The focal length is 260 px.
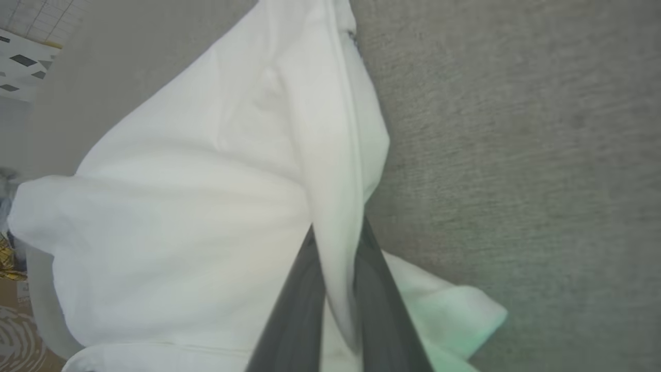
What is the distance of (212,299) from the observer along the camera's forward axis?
140 mm

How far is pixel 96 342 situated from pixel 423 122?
26.9 centimetres

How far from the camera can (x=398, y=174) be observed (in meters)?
0.103

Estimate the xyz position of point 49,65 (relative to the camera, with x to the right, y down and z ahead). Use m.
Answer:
(-0.388, -0.166, 0.327)

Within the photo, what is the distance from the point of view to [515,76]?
0.086 m

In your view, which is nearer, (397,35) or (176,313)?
(397,35)

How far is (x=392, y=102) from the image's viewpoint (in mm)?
104

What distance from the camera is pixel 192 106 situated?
14.6 cm

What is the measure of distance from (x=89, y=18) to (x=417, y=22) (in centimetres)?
35.2

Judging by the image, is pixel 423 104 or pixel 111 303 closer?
pixel 423 104

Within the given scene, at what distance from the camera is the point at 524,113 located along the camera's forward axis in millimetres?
85

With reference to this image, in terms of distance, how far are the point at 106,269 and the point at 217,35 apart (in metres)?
0.177

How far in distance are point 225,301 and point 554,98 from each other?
0.169m

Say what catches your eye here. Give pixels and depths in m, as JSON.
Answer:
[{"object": "cloth", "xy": [206, 206], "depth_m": 0.140}]

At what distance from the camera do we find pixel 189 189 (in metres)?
0.145

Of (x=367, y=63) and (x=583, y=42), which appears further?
(x=367, y=63)

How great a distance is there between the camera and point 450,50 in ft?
0.310

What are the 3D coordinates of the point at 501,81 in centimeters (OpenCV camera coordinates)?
(6.0, -3.7, 8.7)
